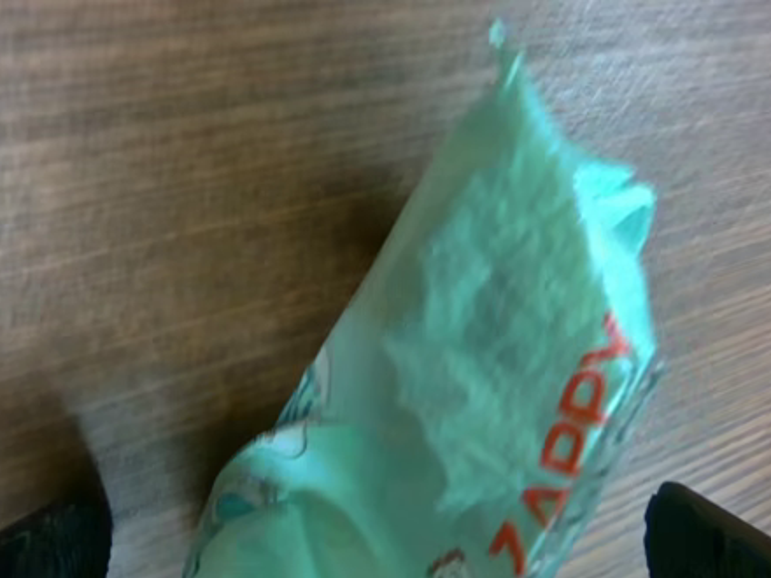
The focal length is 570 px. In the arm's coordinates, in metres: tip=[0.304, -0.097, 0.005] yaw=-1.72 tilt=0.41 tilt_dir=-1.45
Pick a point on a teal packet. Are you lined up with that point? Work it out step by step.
Teal packet: pixel (398, 514)
Going straight down, the gripper lands at: (372, 517)
Offset right in the picture ~ -0.002 m
Offset up in the picture ~ 0.012 m
Picture right, in the arm's axes = (cos(yaw), sin(yaw)) = (cos(-1.72), sin(-1.72)) = (-0.149, -0.989)
Picture up, in the arm's axes = (-sin(yaw), cos(yaw)) = (0.989, -0.149)
Move = offset right * picture right + offset up * picture up = -0.002 * (-0.149, -0.989) + 0.012 * (0.989, -0.149) = (0.012, 0.000) m
Goal = tip + move = (0.304, -0.097) + (0.012, 0.000) = (0.316, -0.097) m
Length of the move = sqrt(0.012**2 + 0.000**2) = 0.012 m
Lined up (within 0.02 m)? 0.012 < 0.02, so yes
